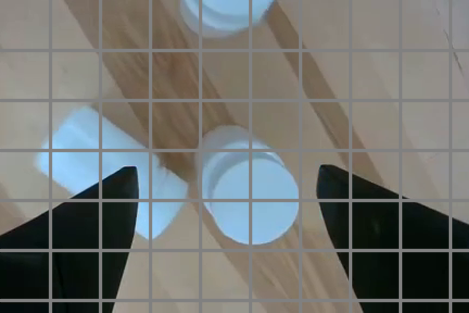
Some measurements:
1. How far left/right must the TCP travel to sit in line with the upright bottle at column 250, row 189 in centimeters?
0.9 centimeters right
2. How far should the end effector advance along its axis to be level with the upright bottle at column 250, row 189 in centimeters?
2.4 centimeters
